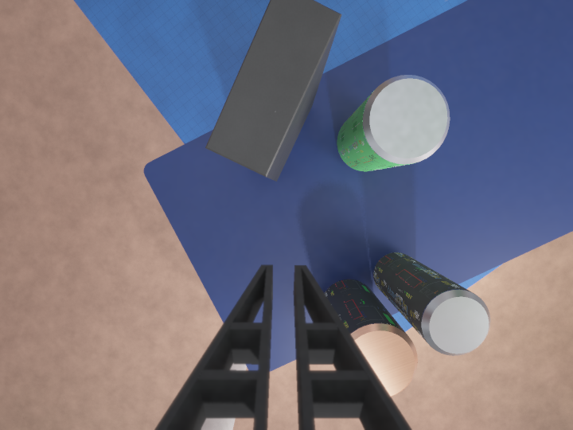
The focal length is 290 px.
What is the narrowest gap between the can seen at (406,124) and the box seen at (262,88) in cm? 4.0 centimeters
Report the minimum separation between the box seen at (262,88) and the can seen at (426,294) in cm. 15.2 centimeters
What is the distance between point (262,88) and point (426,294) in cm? 19.6 centimeters
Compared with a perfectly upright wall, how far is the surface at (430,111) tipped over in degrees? 90°
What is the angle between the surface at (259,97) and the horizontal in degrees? 0°
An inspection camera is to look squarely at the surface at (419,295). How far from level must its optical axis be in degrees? 0°
